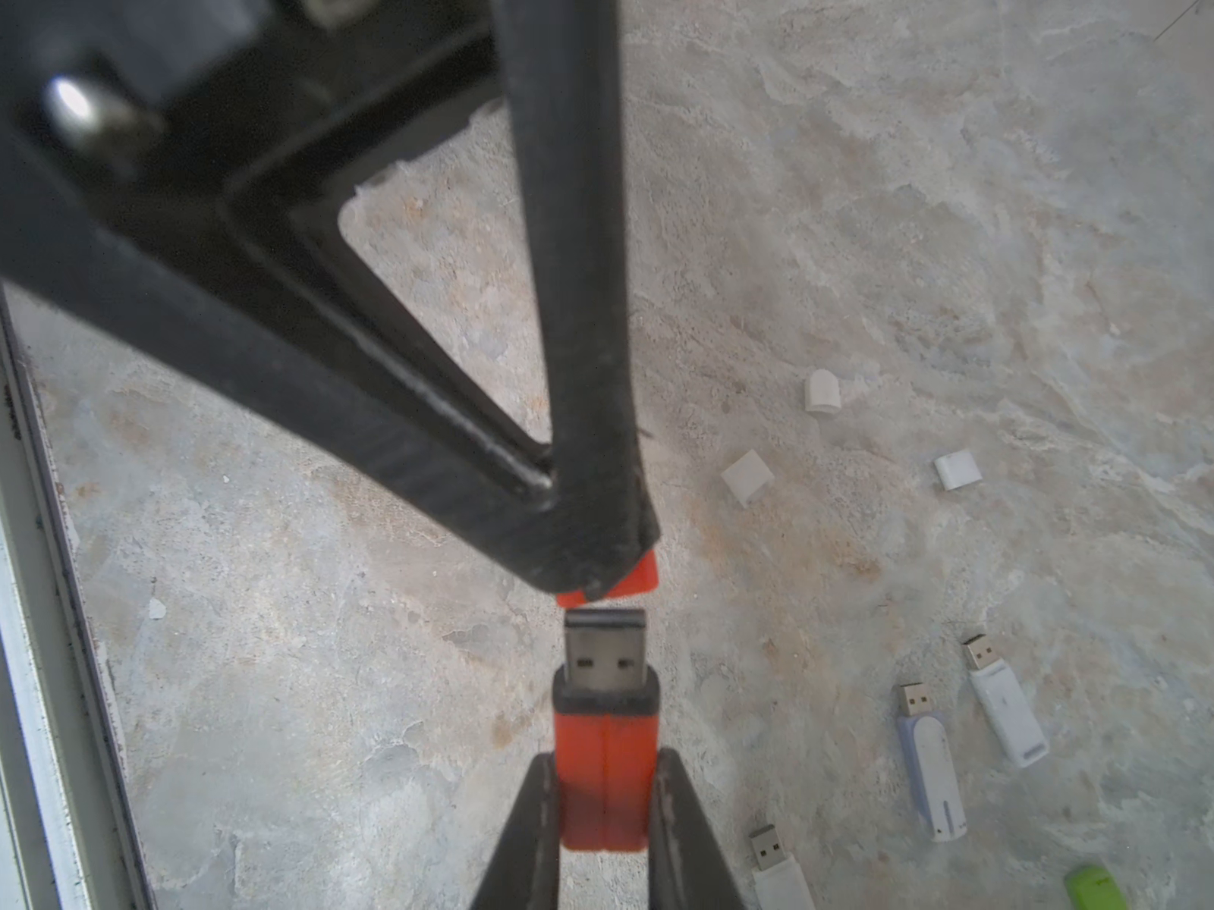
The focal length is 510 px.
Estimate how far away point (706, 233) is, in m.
0.286
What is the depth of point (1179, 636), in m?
0.262
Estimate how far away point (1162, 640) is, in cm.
26.0
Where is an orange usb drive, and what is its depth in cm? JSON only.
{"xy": [604, 687], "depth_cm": 8.3}
